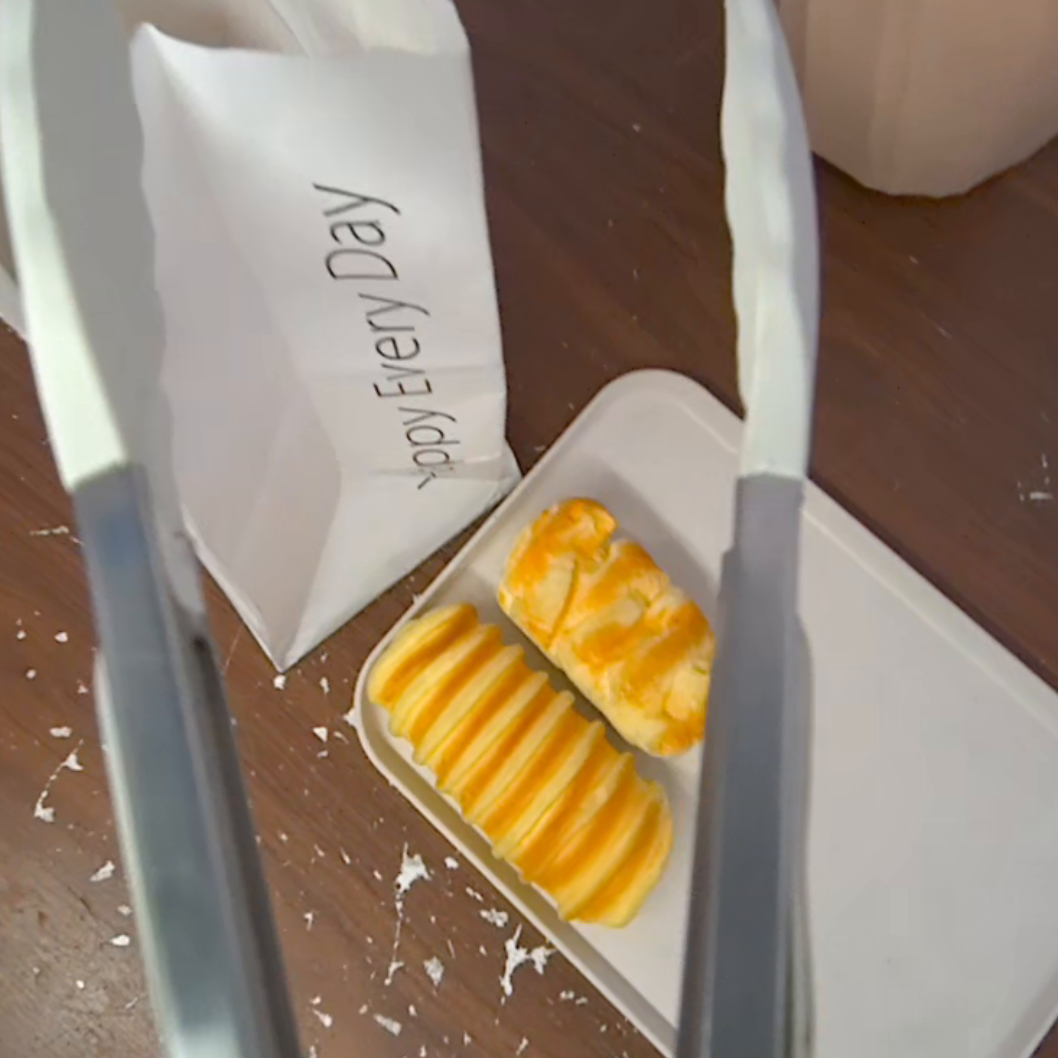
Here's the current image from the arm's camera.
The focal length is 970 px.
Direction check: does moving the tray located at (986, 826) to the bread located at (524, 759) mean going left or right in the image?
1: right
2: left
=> 2
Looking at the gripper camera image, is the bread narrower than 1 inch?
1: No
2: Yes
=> 1
